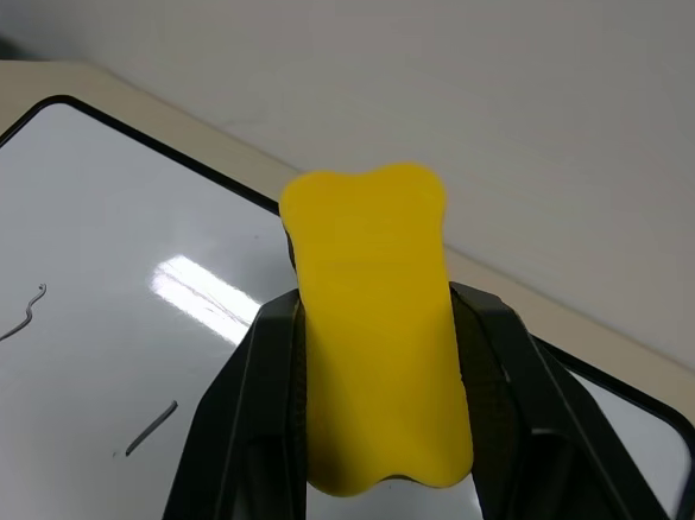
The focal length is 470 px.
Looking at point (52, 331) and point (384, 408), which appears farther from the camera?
point (52, 331)

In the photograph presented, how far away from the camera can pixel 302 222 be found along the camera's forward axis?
9.9 centimetres

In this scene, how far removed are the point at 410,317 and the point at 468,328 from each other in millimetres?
12

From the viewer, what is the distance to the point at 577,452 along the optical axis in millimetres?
61

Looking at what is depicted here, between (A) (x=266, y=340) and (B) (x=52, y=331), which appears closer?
(A) (x=266, y=340)

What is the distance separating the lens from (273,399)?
0.210ft

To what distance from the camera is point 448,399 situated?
0.280 feet

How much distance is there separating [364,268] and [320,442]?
1.34 inches

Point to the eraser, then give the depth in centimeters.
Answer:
(378, 334), 8.9 centimeters

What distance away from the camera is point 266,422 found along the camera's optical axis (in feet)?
0.202

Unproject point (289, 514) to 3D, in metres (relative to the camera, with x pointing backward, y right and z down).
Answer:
(-0.066, -0.008, 0.036)

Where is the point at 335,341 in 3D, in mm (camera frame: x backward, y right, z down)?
(-88, -2, 15)

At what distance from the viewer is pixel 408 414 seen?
0.276ft

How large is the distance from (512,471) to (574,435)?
0.010m

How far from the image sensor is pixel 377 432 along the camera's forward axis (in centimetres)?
8.3

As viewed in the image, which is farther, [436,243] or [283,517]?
[436,243]

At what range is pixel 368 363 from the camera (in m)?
0.087

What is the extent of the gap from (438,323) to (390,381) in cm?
1.5
